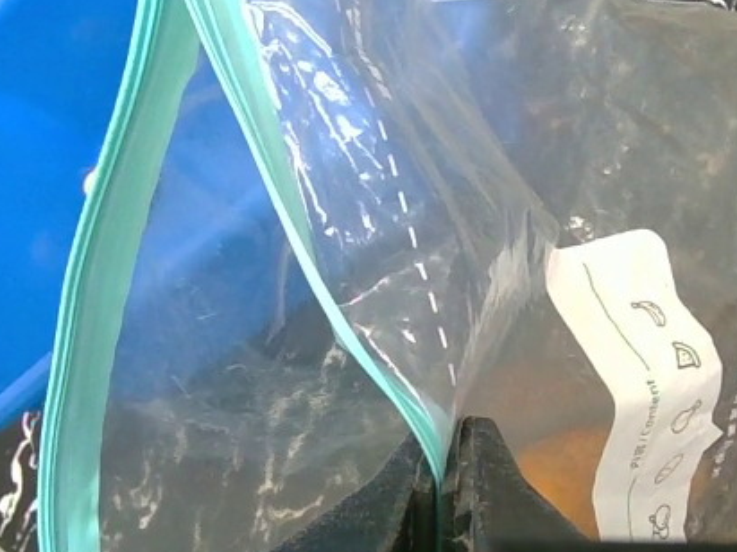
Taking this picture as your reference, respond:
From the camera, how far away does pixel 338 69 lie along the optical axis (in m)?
0.13

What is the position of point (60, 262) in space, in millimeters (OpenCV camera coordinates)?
(-216, -8, 595)

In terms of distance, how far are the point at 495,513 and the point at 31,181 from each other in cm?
60.2

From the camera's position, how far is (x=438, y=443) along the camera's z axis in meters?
0.12

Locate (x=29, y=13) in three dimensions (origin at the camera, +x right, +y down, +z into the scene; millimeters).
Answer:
(-231, -181, 598)

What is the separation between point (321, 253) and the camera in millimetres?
121

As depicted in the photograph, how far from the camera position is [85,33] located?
0.61 m

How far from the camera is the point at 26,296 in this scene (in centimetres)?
55.6

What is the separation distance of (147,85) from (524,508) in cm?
8.6

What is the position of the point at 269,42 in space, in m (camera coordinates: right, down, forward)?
(-0.014, -0.036, 0.127)

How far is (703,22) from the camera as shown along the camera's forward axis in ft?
1.29

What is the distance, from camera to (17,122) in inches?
25.39

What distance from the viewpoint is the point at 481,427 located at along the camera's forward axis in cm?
13.3

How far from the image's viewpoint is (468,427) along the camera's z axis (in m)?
0.13
